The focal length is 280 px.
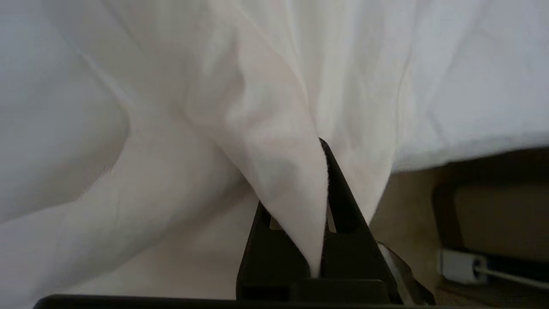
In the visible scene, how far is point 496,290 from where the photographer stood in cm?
105.7
